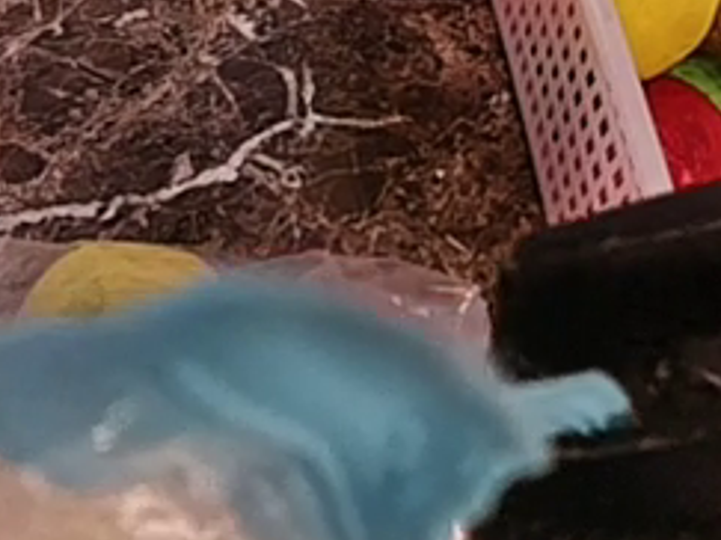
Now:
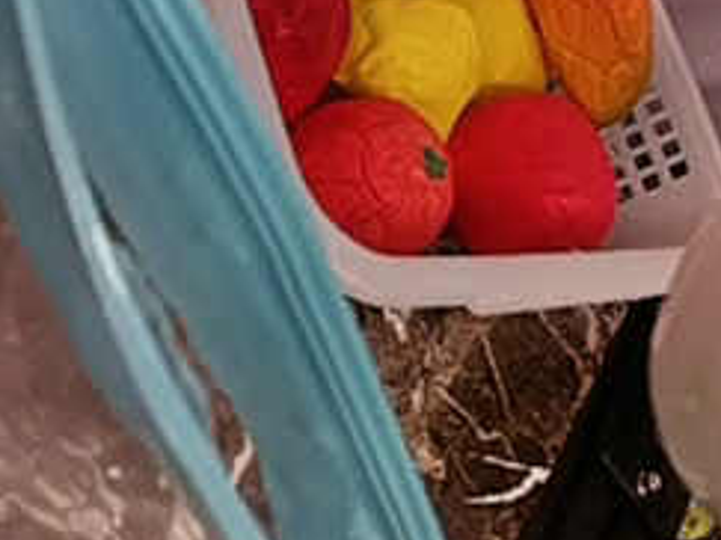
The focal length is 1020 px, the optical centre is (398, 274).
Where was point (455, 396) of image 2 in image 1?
out of view
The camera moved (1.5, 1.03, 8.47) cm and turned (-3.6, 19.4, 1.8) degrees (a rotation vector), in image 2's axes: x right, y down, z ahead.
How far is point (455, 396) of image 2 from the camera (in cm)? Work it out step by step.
Same point in image 1: out of view, so can't triangulate
Estimated depth ≈ 41.4 cm
